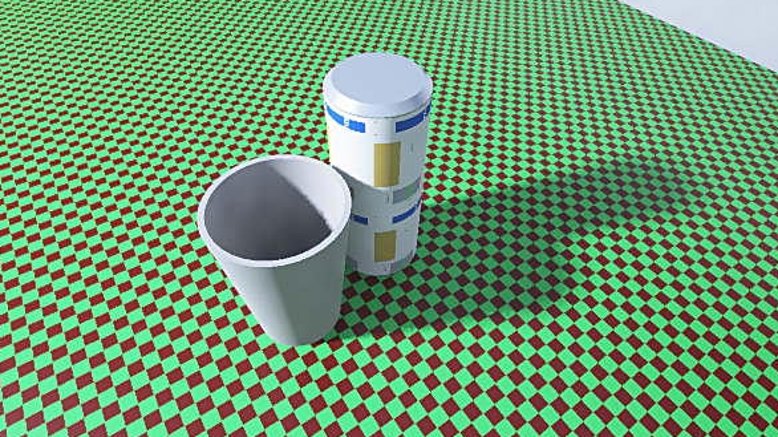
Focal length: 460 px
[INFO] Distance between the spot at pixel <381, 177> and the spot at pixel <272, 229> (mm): 76mm
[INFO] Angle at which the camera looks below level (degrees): 49 degrees
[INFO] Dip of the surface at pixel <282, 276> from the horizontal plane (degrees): 84 degrees
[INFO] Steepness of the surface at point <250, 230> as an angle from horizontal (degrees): 83 degrees
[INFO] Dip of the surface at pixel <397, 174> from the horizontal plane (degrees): 90 degrees
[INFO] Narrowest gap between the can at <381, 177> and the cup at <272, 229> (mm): 6mm
